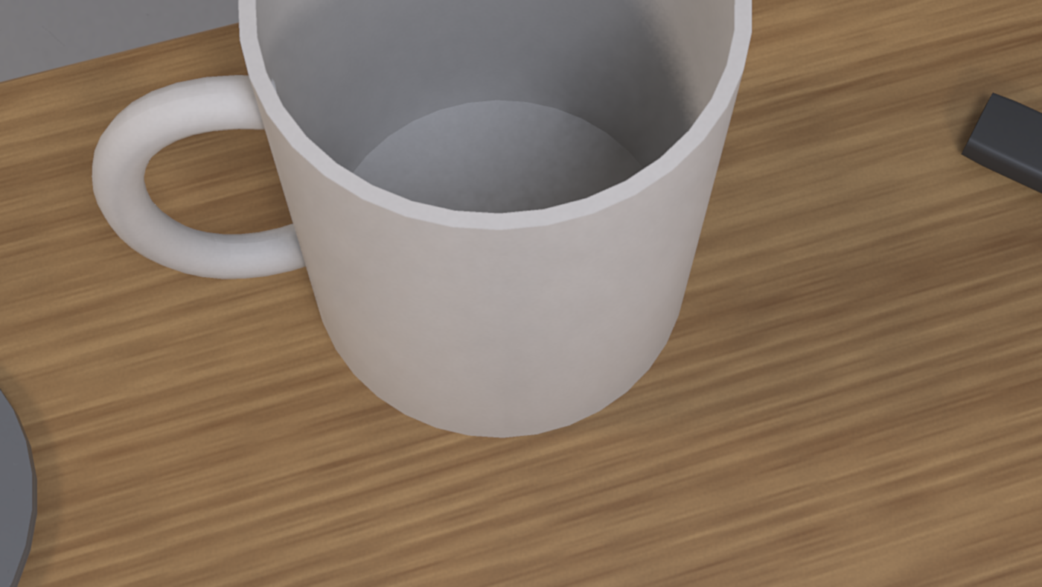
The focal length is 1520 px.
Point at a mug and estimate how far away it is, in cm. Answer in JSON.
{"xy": [464, 143], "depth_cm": 37.7}
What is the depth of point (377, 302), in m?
0.293
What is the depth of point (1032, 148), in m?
0.372
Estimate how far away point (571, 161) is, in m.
0.375
